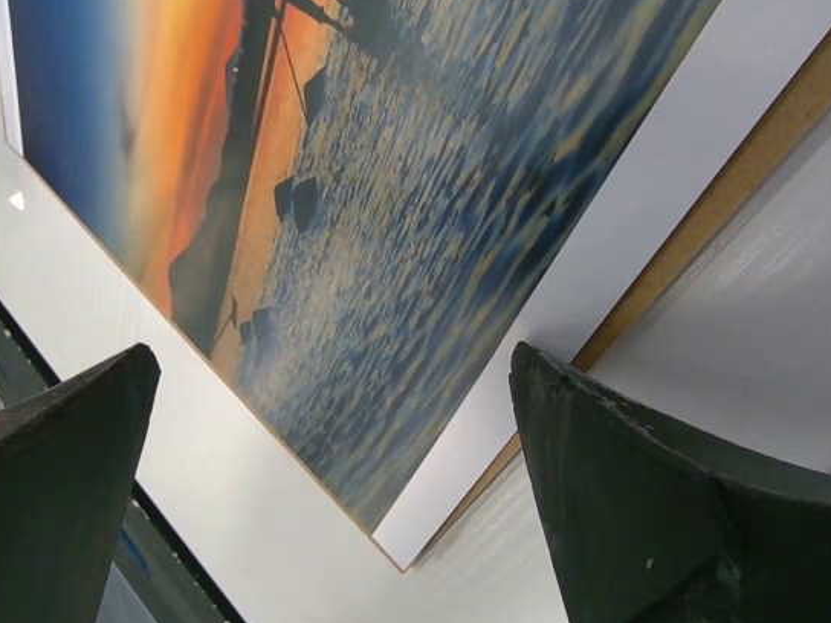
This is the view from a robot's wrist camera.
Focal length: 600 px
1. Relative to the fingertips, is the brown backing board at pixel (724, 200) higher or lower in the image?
higher
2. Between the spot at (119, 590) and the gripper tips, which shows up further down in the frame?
the spot at (119, 590)
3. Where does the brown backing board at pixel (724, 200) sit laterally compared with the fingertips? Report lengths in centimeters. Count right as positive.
7.7
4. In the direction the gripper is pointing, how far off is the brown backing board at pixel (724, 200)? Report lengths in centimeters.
0.6
